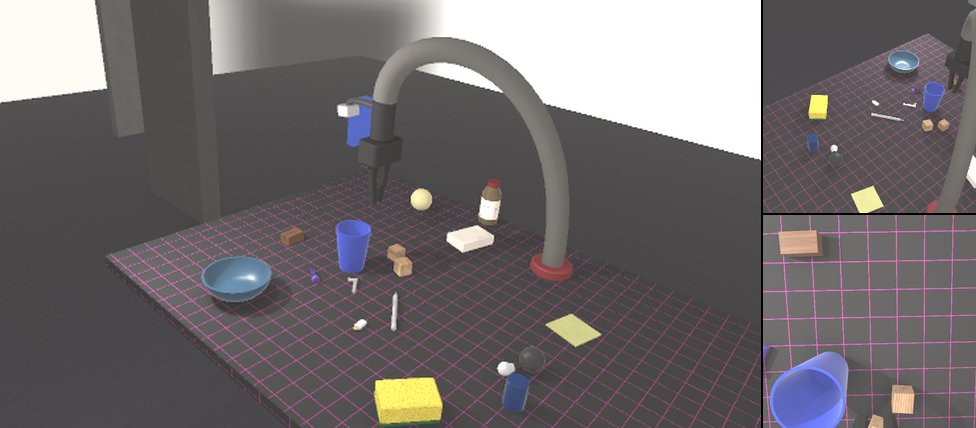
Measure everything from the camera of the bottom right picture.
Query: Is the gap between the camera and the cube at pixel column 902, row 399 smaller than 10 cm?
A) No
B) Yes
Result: A) No
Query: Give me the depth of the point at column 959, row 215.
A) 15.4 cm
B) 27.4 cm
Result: B) 27.4 cm
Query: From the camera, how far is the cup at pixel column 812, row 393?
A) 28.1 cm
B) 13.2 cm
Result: A) 28.1 cm
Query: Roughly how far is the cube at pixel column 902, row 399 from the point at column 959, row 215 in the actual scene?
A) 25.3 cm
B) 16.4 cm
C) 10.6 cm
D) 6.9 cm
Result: A) 25.3 cm
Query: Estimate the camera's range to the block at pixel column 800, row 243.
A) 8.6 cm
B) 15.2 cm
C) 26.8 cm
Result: C) 26.8 cm
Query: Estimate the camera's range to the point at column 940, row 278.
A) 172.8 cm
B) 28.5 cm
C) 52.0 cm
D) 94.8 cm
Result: B) 28.5 cm
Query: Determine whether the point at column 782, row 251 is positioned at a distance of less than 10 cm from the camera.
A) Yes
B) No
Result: B) No
